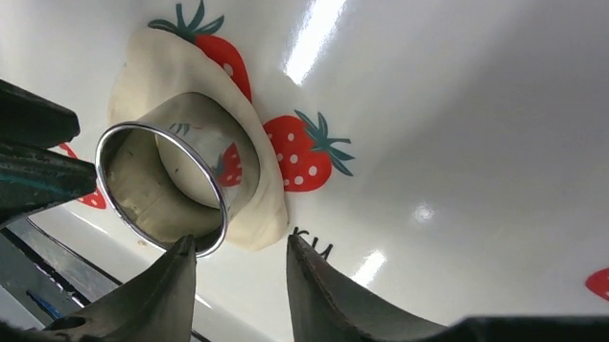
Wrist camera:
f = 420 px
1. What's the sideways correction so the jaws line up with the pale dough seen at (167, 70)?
The side offset from the fingertips to the pale dough seen at (167, 70) works out to 31 millimeters to the left.
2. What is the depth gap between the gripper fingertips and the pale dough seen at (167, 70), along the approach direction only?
The fingertips would draw level with the pale dough seen at (167, 70) after a forward move of 66 millimeters.
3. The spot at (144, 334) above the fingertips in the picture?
No.
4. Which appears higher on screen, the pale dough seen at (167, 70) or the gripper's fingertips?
The pale dough seen at (167, 70) is higher in the image.
